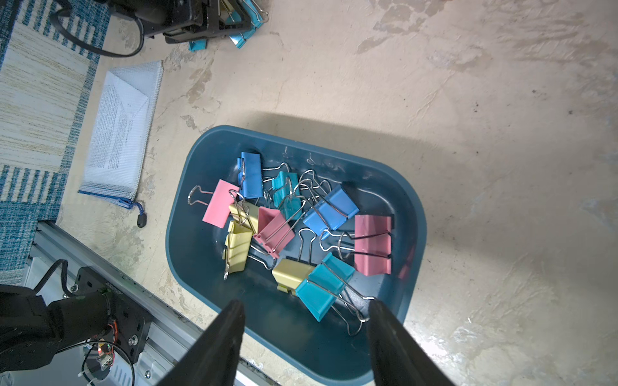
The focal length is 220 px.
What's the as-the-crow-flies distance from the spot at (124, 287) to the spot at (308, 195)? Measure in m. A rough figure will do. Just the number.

0.35

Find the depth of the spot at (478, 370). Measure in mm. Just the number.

182

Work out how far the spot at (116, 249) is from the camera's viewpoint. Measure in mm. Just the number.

378

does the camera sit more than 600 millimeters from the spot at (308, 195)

no

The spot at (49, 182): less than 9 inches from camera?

no

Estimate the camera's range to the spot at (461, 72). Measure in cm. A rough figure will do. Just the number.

21

